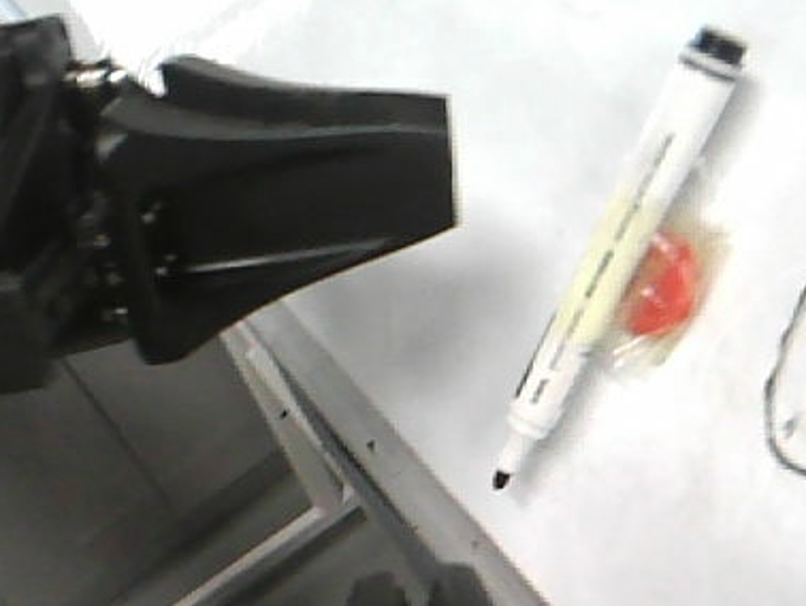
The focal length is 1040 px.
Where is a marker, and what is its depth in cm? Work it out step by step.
Position in the image: (702, 82)
Opposite edges: (497, 488), (724, 34)
Apparent span = sqrt((724 - 497)**2 + (488 - 34)**2) = 508 px
True span ~ 14.7 cm
Depth = focal length * true span / apparent span = 1040 * 14.7 / 508 = 30.1 cm
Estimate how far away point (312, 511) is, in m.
1.44
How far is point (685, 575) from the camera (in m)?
0.29
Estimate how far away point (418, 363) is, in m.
0.38
